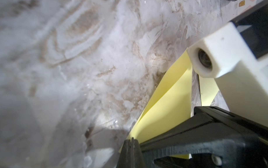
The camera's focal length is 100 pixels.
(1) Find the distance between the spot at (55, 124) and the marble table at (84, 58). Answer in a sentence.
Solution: The distance from the spot at (55, 124) to the marble table at (84, 58) is 45 mm.
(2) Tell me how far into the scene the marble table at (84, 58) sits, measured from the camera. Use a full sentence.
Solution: The distance between the camera and the marble table at (84, 58) comes out to 72 mm.
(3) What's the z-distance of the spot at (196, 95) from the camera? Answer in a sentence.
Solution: Seen from the camera, the spot at (196, 95) lies at a depth of 198 mm.
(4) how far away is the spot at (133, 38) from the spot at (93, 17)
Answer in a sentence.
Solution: The estimated distance from the spot at (133, 38) to the spot at (93, 17) is 39 mm.
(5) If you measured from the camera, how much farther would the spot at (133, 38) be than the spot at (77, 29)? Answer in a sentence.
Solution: From the viewpoint, the spot at (133, 38) is farther than the spot at (77, 29) by approximately 31 mm.
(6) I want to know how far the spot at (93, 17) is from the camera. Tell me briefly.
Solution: The depth of the spot at (93, 17) is 75 mm.
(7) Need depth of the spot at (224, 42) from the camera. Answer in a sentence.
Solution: Along the camera's viewing axis, the spot at (224, 42) is 70 mm out.
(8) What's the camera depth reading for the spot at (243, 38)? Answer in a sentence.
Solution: Relative to the camera, the spot at (243, 38) sits at a depth of 67 mm.
